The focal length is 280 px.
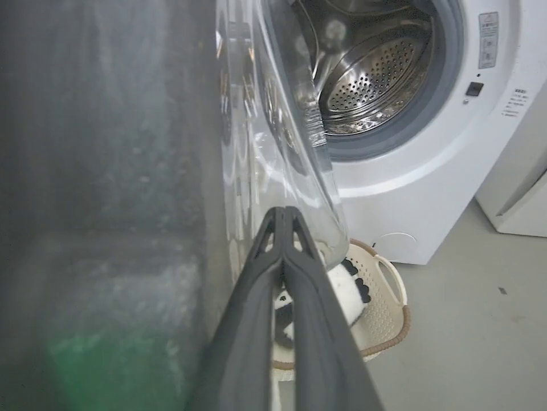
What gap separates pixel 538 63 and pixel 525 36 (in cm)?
5.4

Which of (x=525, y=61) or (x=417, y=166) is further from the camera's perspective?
(x=417, y=166)

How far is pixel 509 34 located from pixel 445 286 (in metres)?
0.59

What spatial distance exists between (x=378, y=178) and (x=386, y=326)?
294mm

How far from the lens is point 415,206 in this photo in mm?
592

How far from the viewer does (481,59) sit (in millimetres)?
404

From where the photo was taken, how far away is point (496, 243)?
0.83 m

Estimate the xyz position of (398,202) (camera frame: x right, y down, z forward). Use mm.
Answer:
(271, -6, 591)

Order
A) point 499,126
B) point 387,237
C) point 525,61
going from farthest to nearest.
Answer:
point 387,237 → point 499,126 → point 525,61

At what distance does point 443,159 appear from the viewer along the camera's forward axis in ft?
1.69

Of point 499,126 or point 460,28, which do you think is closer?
point 460,28

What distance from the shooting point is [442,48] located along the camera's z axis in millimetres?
409

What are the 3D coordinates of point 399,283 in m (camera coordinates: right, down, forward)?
(0.237, 0.148, 0.515)

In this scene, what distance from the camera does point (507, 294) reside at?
695mm

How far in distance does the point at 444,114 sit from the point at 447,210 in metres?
0.23

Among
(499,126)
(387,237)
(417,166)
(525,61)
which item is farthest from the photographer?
(387,237)

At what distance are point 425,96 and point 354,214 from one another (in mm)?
279

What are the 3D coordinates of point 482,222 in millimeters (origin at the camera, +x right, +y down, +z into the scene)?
(716, 59, 900)

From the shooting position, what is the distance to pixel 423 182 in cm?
54.9

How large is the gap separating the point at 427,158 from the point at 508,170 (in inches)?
20.48

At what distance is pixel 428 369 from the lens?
0.56m

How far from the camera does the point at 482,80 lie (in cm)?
42.4

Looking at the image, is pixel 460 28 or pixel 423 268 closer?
pixel 460 28
